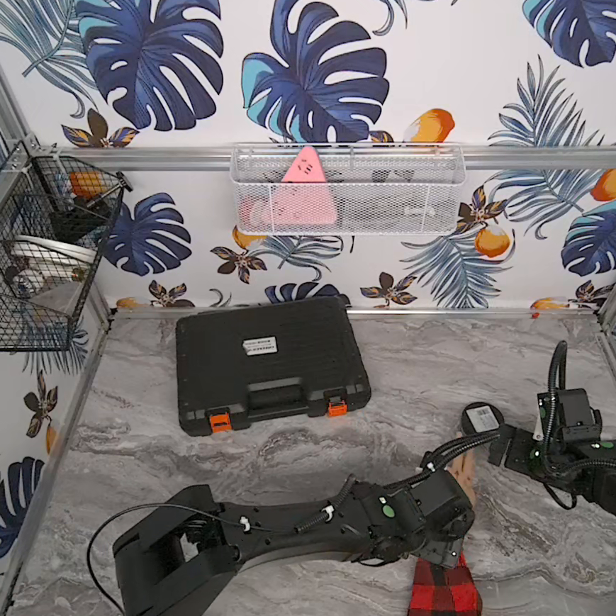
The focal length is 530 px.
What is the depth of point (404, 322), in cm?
122.8
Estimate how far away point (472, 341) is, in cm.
119.7
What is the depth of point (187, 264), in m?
1.183
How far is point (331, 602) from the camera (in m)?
0.843
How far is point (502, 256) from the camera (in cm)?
116.4
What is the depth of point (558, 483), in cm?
81.0
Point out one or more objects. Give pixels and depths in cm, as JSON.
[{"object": "black plastic tool case", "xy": [237, 368], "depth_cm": 108.2}, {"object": "pink triangle item", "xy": [305, 192], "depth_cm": 93.9}, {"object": "black wire basket", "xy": [17, 276], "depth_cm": 85.1}]
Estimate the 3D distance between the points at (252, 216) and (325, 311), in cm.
29.6
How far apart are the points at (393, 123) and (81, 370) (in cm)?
83.8
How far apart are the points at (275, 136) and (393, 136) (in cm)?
20.9
